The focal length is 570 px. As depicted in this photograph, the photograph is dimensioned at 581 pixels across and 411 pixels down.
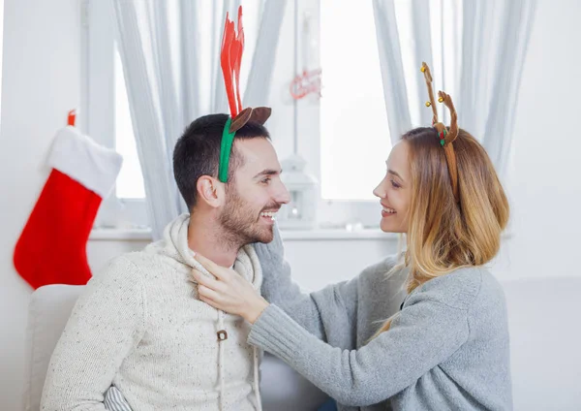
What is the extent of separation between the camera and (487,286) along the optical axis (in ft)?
4.19

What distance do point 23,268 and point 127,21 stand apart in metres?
0.82

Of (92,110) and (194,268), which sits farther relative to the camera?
(92,110)

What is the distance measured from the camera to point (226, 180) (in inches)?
53.4

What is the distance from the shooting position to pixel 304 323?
158 cm

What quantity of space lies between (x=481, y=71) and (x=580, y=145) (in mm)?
631

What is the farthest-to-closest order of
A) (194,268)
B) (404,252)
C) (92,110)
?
(92,110) → (404,252) → (194,268)

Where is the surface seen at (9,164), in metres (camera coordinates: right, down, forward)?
(-0.89, -0.13, 1.81)

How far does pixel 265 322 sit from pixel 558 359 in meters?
0.98

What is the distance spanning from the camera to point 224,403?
1.29m

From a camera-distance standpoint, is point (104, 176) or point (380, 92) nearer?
point (104, 176)

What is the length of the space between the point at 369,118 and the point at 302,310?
0.93 meters

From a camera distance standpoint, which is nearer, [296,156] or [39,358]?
[39,358]

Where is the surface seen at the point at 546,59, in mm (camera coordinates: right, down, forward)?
(998, -568, 2227)

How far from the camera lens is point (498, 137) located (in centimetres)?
196

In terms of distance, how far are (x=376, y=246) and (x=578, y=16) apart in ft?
3.99

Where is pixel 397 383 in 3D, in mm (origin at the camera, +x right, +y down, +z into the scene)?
(228, 378, 1217)

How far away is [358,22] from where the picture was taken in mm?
2180

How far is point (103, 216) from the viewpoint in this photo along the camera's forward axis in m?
2.00

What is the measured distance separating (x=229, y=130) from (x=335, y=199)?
0.91m

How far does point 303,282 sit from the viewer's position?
1.98 metres

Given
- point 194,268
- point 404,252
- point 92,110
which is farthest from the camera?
point 92,110

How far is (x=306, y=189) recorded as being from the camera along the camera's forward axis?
6.61 feet
